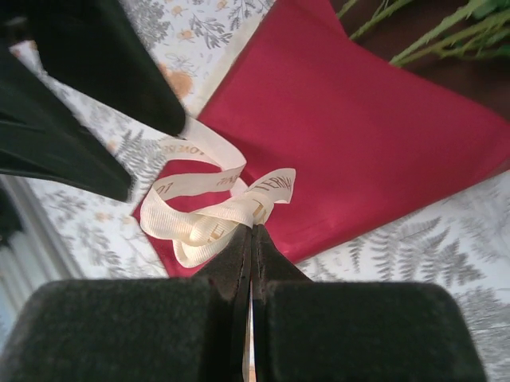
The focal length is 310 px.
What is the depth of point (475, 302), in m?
0.28
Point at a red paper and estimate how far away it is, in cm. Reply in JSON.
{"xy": [379, 142], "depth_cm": 29.4}
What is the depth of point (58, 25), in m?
0.13
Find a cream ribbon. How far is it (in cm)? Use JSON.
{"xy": [201, 232], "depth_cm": 14.3}
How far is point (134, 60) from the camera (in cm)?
12.7
